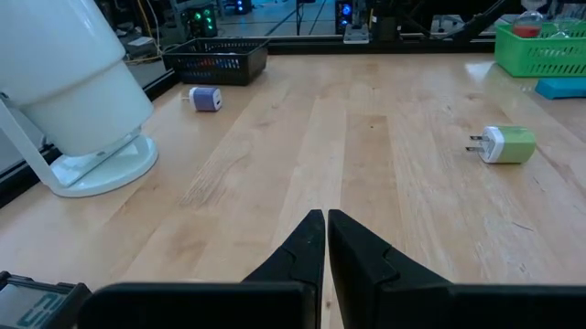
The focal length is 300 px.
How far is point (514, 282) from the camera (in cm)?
17.4
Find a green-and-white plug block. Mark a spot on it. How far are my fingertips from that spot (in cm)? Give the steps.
Where the fingertips would meet: at (322, 219), depth ≈ 11.0 cm
Green-and-white plug block: at (505, 146), depth ≈ 25.3 cm
Ahead = object depth - fingertip depth = 25.3 - 11.0 = 14.3 cm
Right of the fingertips ≈ 17.1 cm
Down from the fingertips ≈ -3.7 cm
Distance = sqrt(ahead^2 + right^2 + down^2) = sqrt(14.3^2 + 17.1^2 + (-3.7)^2) = 22.6 cm
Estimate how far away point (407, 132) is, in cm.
32.5
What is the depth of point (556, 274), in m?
0.177
